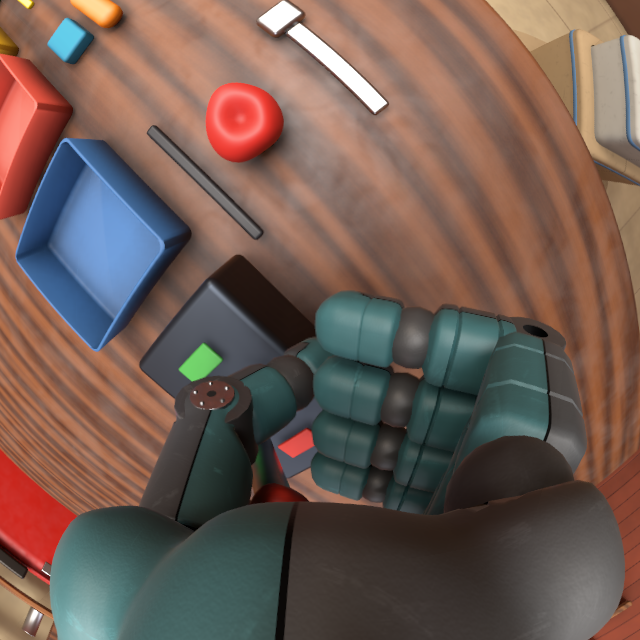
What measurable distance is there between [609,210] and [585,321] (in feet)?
0.396

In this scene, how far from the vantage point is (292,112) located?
0.188 metres

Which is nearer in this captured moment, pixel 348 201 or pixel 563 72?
pixel 348 201

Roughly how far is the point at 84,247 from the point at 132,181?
0.095m

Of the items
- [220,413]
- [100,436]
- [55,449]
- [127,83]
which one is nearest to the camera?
[220,413]

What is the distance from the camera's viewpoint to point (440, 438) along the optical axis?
10.5 cm

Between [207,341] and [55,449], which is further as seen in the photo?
[55,449]

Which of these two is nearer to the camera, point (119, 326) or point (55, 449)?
point (119, 326)

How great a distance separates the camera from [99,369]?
290 millimetres

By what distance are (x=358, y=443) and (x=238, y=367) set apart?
10.1cm

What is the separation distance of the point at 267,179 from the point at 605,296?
357mm

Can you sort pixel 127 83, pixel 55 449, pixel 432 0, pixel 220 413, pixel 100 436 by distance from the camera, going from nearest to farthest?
pixel 220 413 → pixel 432 0 → pixel 127 83 → pixel 100 436 → pixel 55 449

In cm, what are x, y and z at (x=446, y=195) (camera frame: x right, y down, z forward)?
(9.6, -9.4, 21.0)

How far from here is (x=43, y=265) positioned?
0.688 ft

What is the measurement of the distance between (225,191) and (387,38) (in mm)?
172

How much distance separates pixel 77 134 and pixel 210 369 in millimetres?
248

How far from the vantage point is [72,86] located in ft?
0.532

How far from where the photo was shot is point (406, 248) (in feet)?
0.751

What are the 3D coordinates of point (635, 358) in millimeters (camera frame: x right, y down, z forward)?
(436, 53, 269)

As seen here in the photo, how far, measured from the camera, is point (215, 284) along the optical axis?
0.173 metres

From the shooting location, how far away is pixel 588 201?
198mm

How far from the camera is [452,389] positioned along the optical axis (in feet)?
0.317

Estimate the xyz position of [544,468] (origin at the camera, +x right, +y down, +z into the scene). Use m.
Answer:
(0.038, 0.025, 0.039)
